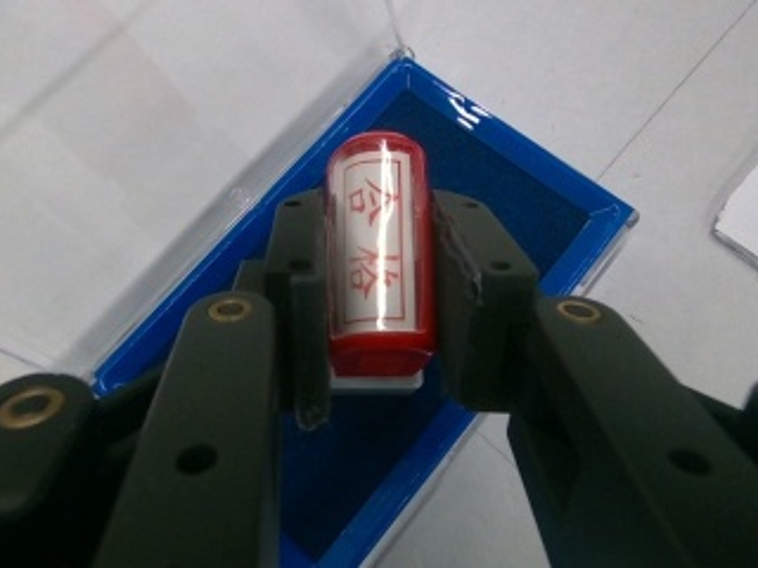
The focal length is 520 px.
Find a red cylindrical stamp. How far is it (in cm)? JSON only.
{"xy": [377, 183], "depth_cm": 10.4}
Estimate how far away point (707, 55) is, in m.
0.170
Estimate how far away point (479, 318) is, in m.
0.084
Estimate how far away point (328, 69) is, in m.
0.176
